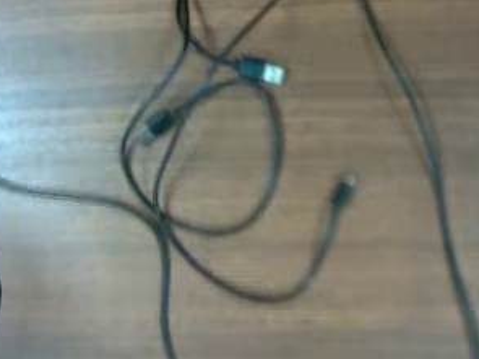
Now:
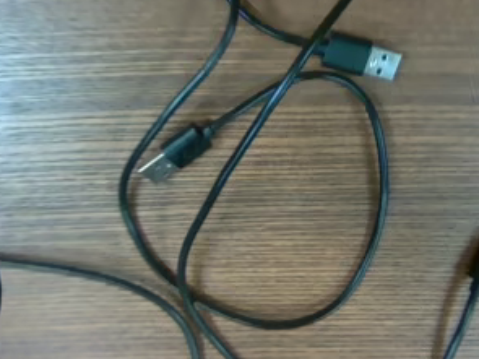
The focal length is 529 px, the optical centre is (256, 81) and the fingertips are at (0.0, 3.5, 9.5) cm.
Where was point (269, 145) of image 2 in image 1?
[209, 123]
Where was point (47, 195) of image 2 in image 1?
[78, 156]
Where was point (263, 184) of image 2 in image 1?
[206, 147]
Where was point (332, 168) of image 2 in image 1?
[247, 137]
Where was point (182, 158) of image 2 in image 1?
[158, 130]
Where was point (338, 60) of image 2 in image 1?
[248, 73]
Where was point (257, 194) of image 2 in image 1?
[202, 154]
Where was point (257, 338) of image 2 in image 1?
[203, 244]
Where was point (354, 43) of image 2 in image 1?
[256, 62]
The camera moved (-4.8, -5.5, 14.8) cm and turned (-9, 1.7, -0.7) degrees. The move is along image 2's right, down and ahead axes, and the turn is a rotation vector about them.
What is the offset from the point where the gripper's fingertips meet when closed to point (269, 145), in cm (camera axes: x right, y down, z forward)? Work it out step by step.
Match in image 1: (209, 123)
Lens distortion: small
With the camera's turn undone = (209, 123) rotated by (9, -1.7, 0.7) degrees = (193, 39)
Shift in y = 39 − 145 = -106 px
Pixels from centre = 39 − 81 = -42 px
Depth = (focal length × move down − pixels from centre × move ahead) ÷ shift = (529 × (-5.5) − (-42) × 14.8) ÷ (-106) = (-2909.5 − (-621.6)) ÷ (-106) = -2287.9 ÷ (-106) = 21.6 cm
Right of the camera = (x − centre x) × depth ÷ focal length = (269 − 256) × 21.6 ÷ 529 = 0.5 cm
Down from the camera = (y − centre y) × depth ÷ focal length = (145 − 81) × 21.6 ÷ 529 = 2.6 cm
From the fingertips = (right, down, depth) − fingertips = (0.5, 2.6, 21.6) − (0.0, 3.5, 9.5) = (0.5, -0.9, 12.1) cm
If I closed now, would that point be between the fingertips? no
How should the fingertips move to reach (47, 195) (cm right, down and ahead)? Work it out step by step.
Match in image 1: (78, 156)
Lens distortion: small
With the camera's turn undone = (78, 156) rotated by (9, -1.7, 0.7) degrees = (62, 70)
Shift in y = 70 − 195 = -125 px
Pixels from centre = 70 − 81 = -11 px
Depth = (focal length × move down − pixels from centre × move ahead) ÷ shift = (529 × (-5.5) − (-11) × 14.8) ÷ (-125) = (-2909.5 − (-162.8)) ÷ (-125) = -2746.7 ÷ (-125) = 22.0 cm
Right of the camera = (x − centre x) × depth ÷ focal length = (47 − 256) × 22.0 ÷ 529 = -8.7 cm
Down from the camera = (y − centre y) × depth ÷ focal length = (195 − 81) × 22.0 ÷ 529 = 4.7 cm
From the fingertips = (right, down, depth) − fingertips = (-8.7, 4.7, 22.0) − (0.0, 3.5, 9.5) = (-8.7, 1.2, 12.5) cm
If I closed now, would that point be between the fingertips? no
